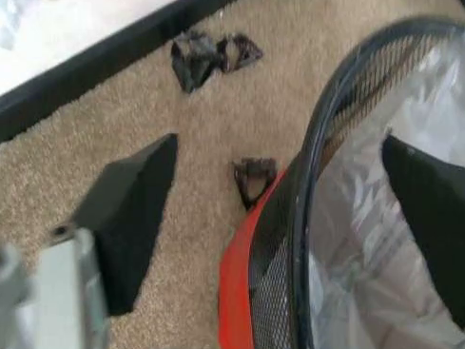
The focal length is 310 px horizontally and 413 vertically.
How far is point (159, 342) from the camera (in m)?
0.321
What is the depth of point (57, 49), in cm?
27.9
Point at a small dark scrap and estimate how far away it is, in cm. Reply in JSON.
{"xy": [196, 55], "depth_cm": 41.7}
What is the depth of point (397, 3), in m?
0.591
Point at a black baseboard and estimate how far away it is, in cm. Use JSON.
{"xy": [4, 117], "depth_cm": 28.9}
